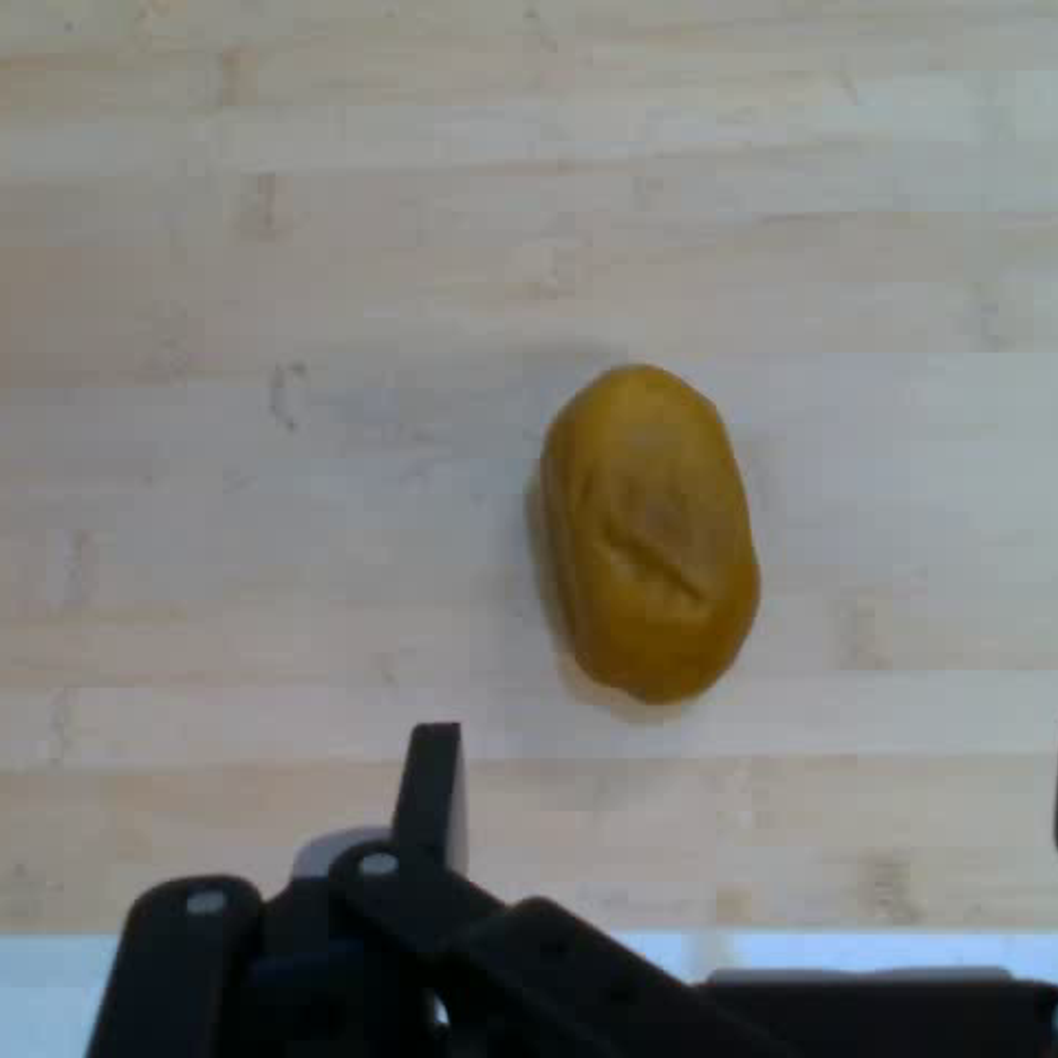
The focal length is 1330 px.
The yellow-brown rounded fruit at x=640, y=474: how long? I need it in metres.

Approximately 0.091 m.

Is the yellow-brown rounded fruit at x=640, y=474's width bigger than 0.03 m?

Yes.

